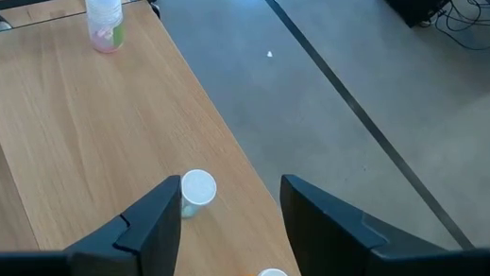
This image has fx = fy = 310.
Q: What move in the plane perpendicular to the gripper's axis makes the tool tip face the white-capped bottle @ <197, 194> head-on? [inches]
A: left 0.7 / down 2.5
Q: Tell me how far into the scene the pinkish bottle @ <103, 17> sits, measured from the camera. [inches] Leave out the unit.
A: 11.5
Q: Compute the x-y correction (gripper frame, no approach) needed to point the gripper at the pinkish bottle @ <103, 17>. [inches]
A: left 4.4 / up 2.3
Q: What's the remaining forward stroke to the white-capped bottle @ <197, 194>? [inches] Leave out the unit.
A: 3.9
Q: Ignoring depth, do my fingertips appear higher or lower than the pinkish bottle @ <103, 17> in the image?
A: lower
